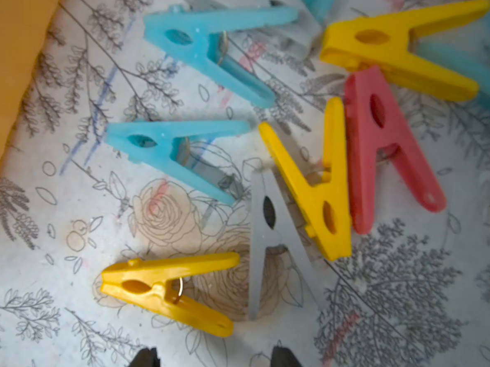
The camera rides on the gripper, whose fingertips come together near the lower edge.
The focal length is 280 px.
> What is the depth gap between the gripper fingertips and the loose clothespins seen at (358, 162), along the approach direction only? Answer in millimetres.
About 35 mm, forward only.
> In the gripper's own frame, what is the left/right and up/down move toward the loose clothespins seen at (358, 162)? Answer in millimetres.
Move the gripper 52 mm right and 56 mm up.
